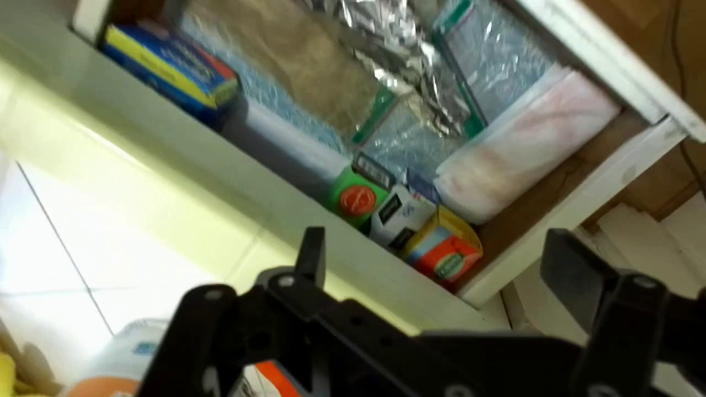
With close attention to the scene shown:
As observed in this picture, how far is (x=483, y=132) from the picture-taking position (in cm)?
40.0

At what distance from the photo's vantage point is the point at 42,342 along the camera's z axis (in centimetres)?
32.8

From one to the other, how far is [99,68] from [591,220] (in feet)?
4.020

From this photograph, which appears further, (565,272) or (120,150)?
(120,150)

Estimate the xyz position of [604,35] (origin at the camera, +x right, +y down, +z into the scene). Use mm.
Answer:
(168, -111, 273)

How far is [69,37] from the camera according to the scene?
316 mm

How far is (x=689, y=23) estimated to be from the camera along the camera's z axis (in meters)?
0.804

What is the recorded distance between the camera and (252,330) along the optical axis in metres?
0.112

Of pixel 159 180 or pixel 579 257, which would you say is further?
pixel 159 180

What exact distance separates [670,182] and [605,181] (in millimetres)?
992

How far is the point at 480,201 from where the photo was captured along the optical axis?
417mm

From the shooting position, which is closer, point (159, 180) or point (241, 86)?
point (159, 180)

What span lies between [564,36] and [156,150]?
288mm

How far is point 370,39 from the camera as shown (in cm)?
37.7

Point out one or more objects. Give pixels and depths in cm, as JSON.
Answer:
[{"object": "open drawer", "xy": [606, 72], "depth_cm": 29.2}]

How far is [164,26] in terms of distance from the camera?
0.382 m

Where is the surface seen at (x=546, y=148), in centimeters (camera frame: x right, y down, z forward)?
(17.4, -4.7, 36.9)

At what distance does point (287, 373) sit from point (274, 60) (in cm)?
34.7
